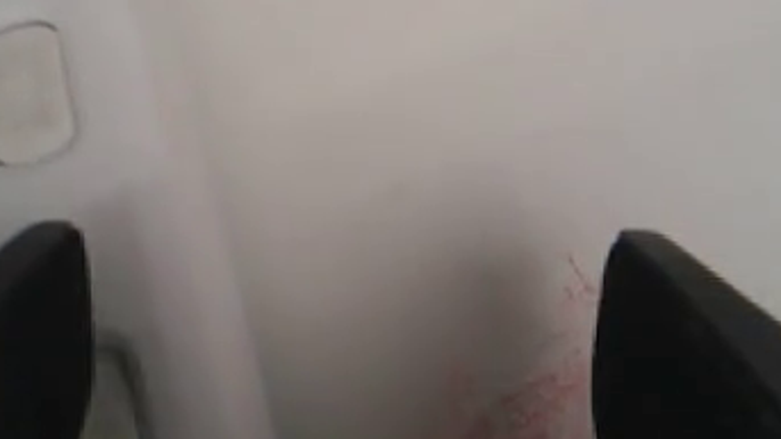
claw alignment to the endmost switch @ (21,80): Left: 40 mm, up: 21 mm.
